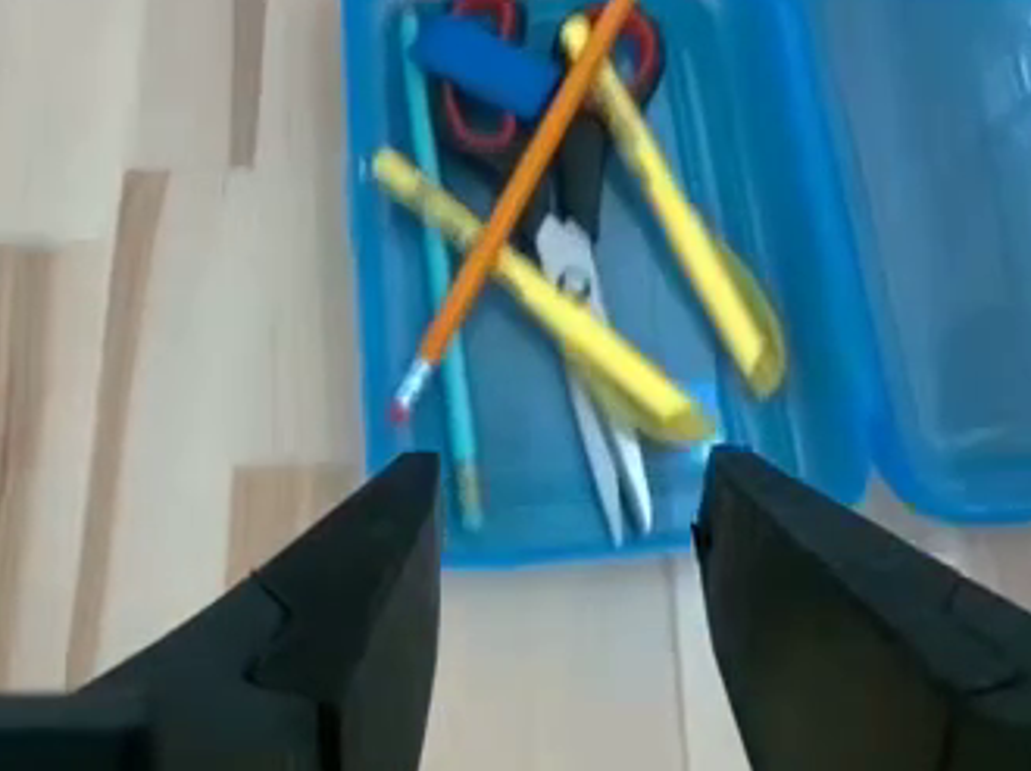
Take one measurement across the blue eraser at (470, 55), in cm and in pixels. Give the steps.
Physical size ~ 4.9 cm
Endpoints: (423, 29), (546, 97)
Size in pixels = sqrt((546 - 423)**2 + (97 - 29)**2) = 141 px
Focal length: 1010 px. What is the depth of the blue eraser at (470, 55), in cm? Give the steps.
Depth = focal length * physical size / size in pixels = 1010 * 4.9 / 141 = 35.1 cm
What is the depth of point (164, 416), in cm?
31.3
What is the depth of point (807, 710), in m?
0.078
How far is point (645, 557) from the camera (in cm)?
30.2
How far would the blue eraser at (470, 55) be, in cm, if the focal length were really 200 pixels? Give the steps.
Depth = focal length * physical size / size in pixels = 200 * 4.9 / 141 = 7.0 cm
